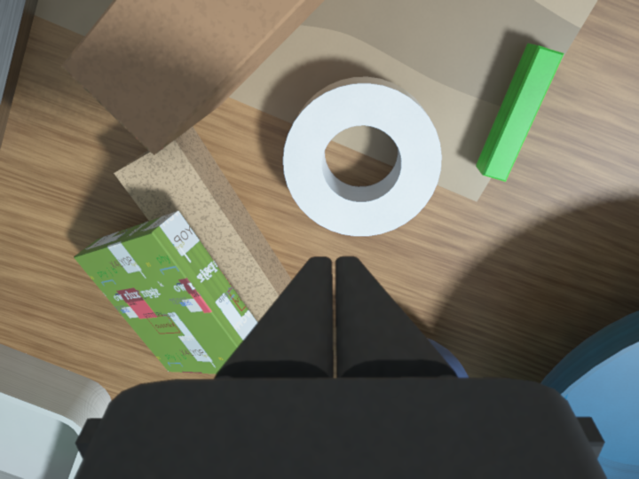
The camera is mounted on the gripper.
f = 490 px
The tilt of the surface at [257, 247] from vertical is 0°.
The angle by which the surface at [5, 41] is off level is 0°.
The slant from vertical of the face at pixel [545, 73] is 90°.
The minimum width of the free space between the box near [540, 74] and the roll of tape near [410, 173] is 1.8 centimetres.
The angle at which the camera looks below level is 64°.
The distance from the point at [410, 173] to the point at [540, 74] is 5.9 centimetres.
